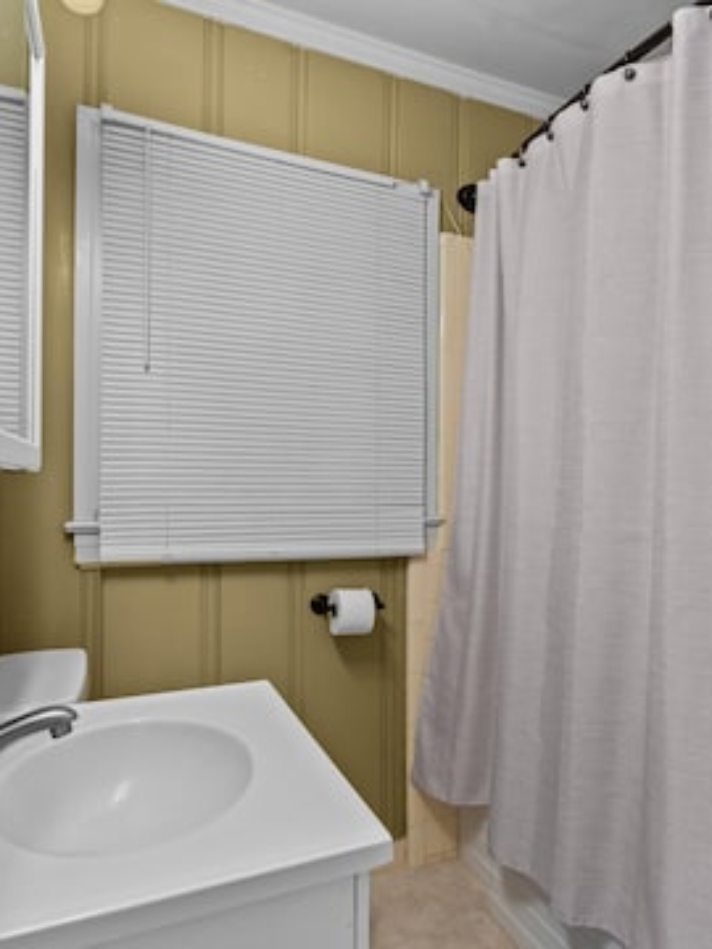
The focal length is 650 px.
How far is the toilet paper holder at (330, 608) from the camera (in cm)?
167.5
